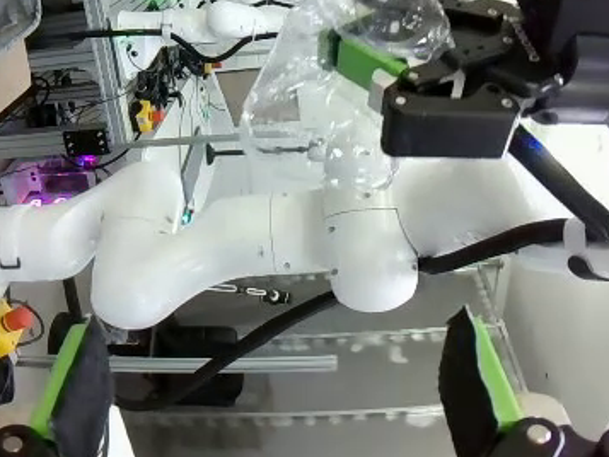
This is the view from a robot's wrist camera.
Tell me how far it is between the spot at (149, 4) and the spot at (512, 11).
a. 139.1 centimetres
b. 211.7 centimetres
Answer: b. 211.7 centimetres
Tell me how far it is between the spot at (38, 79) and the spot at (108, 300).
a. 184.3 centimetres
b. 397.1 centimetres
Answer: a. 184.3 centimetres
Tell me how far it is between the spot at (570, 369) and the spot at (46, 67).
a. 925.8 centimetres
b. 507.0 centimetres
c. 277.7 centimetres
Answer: c. 277.7 centimetres
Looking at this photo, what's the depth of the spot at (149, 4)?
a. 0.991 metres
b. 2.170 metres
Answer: b. 2.170 metres
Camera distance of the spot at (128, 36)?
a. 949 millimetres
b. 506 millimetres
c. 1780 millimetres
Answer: c. 1780 millimetres
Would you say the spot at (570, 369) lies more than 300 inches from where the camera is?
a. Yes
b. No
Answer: b. No
